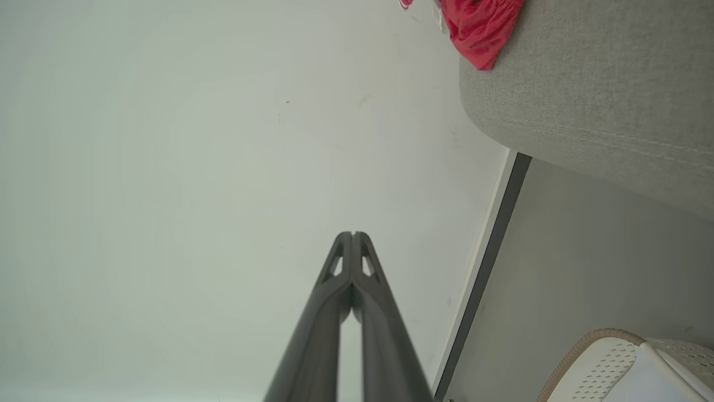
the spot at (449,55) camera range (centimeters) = 56
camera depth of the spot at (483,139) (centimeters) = 64
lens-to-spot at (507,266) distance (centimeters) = 75
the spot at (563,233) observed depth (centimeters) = 58
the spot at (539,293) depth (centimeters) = 63
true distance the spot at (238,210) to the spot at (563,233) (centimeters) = 75
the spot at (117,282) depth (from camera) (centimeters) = 73
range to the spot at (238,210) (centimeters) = 67
